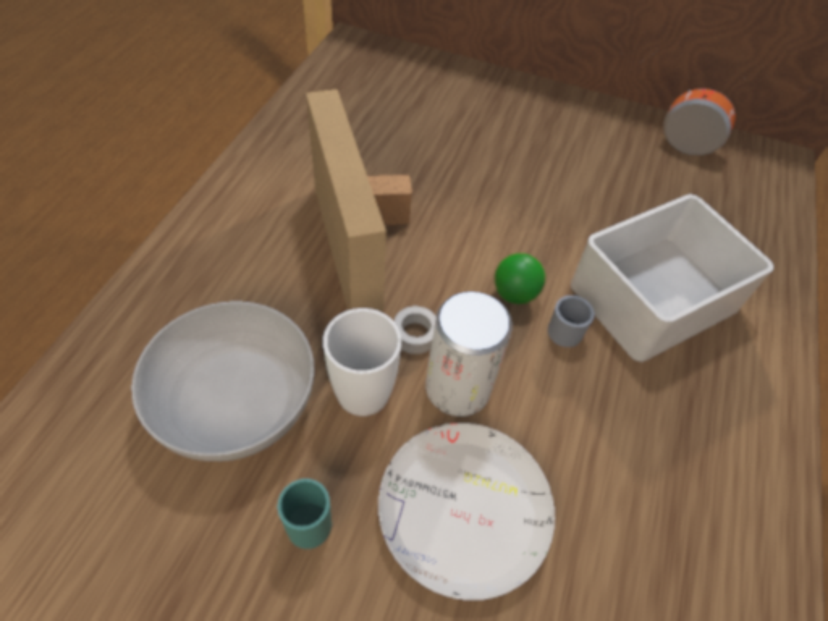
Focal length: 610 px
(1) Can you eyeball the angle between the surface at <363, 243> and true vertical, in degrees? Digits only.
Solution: 1
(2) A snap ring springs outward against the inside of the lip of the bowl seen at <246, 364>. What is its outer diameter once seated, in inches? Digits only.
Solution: 6.1
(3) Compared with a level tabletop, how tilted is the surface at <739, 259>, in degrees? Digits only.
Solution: 90
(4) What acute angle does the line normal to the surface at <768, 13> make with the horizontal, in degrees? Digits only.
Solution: 0
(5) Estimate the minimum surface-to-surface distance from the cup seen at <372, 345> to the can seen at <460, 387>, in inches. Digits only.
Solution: 1.2
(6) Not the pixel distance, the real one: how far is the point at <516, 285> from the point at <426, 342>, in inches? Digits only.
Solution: 4.5
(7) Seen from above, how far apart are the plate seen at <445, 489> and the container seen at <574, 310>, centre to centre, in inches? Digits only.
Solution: 9.1
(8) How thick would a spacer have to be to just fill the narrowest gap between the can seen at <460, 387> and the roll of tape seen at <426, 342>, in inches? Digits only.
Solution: 0.8
